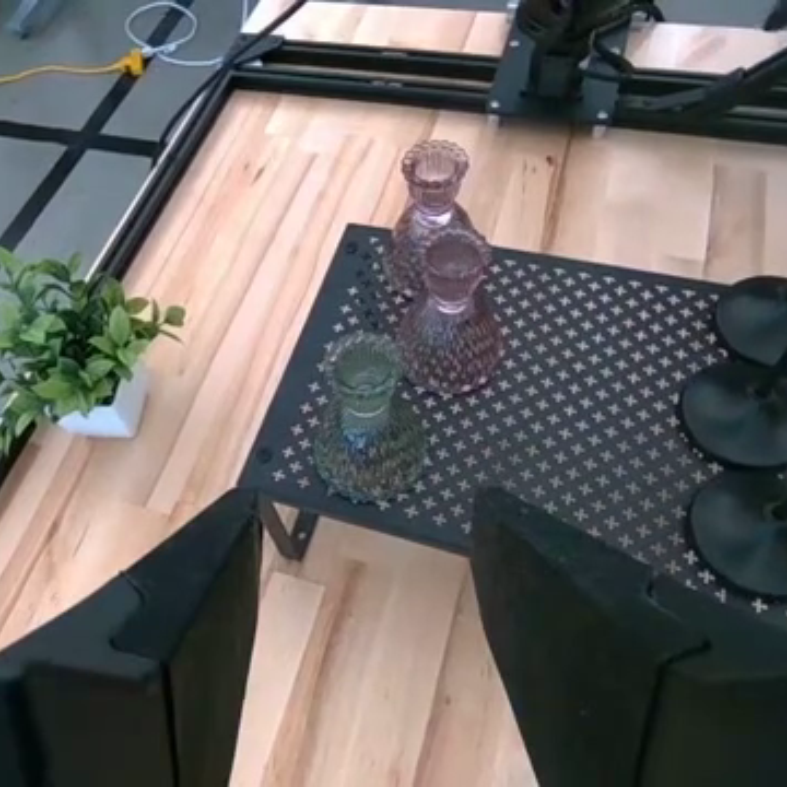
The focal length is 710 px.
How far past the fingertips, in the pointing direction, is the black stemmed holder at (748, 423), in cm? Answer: About 26.9 cm
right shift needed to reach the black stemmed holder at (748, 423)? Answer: Yes
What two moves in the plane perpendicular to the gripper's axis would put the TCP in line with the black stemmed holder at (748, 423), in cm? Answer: 23.7 cm right, then 9.0 cm down
